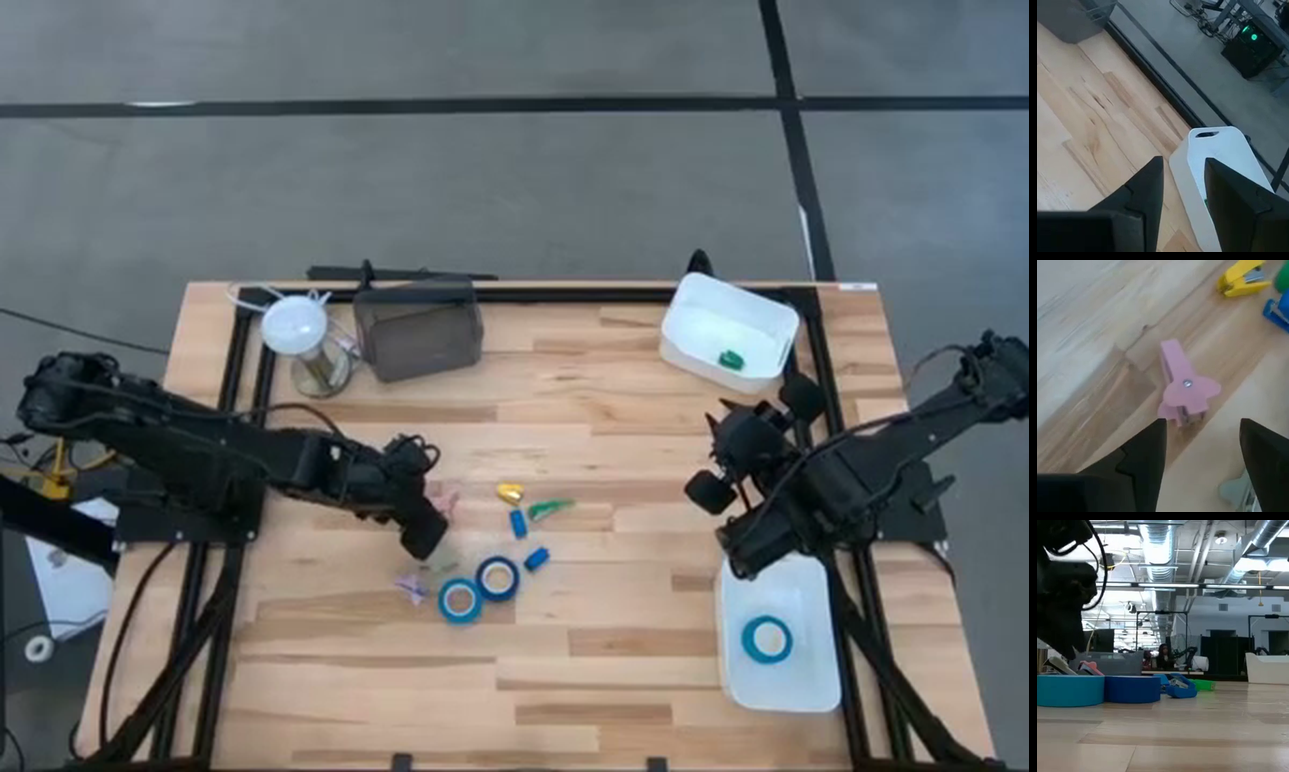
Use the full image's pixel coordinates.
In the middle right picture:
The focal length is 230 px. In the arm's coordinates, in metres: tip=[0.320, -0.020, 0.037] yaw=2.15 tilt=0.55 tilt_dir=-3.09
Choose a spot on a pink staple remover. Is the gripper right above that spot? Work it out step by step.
Pink staple remover: pixel (1184, 393)
Going straight down, the gripper lands at: (1176, 423)
Error right in the image ≈ -0.005 m, after correcting for the viewing angle (in raw pixels, the point is right of the landing spot)
Error up in the image ≈ 0.019 m
Image right, in the arm's axes = (cos(yaw), sin(yaw)) = (cos(2.15), sin(2.15)) = (-0.547, 0.837)
Image up, in the arm's axes = (-sin(yaw), cos(yaw)) = (-0.837, -0.547)
Move = error right * image right + error up * image up = -0.005 * (-0.547, 0.837) + 0.019 * (-0.837, -0.547) = (-0.013, -0.015) m
New position = tip + move = (0.320, -0.020) + (-0.013, -0.015) = (0.307, -0.035) m
Distance to move = sqrt((-0.013)^2 + (-0.015)^2) = 0.01985 m
Lined up (within 0.02 m)? 0.01985 < 0.02, so yes
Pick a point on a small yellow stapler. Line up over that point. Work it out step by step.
Small yellow stapler: pixel (1243, 277)
Going straight down, the gripper lands at: (1176, 423)
Error right in the image ≈ 0.047 m
Error up in the image ≈ 0.108 m
Image right, in the arm's axes = (cos(yaw), sin(yaw)) = (cos(2.15), sin(2.15)) = (-0.547, 0.837)
Image up, in the arm's axes = (-sin(yaw), cos(yaw)) = (-0.837, -0.547)
Move = error right * image right + error up * image up = 0.047 * (-0.547, 0.837) + 0.108 * (-0.837, -0.547) = (-0.116, -0.020) m
New position = tip + move = (0.320, -0.020) + (-0.116, -0.020) = (0.204, -0.040) m
Distance to move = sqrt((-0.116)^2 + (-0.020)^2) = 0.118 m
Already lined up (within 0.02 m)? 0.118 >= 0.02, so no
